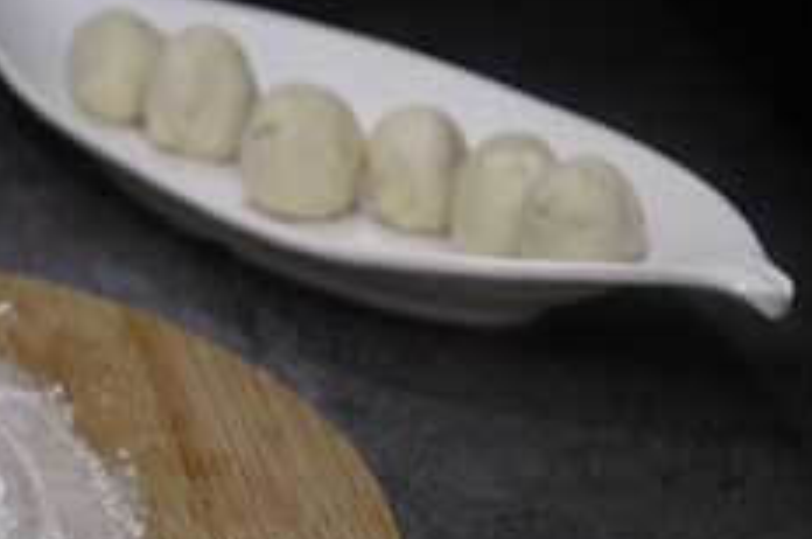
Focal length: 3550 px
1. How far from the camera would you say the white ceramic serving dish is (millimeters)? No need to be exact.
Approximately 1107 millimetres.
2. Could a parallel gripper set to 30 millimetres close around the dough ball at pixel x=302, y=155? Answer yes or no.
No.
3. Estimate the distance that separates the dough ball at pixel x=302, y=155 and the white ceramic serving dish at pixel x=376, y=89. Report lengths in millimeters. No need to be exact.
Best guess: 72 millimetres.
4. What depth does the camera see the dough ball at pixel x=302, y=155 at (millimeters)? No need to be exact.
Roughly 1046 millimetres.
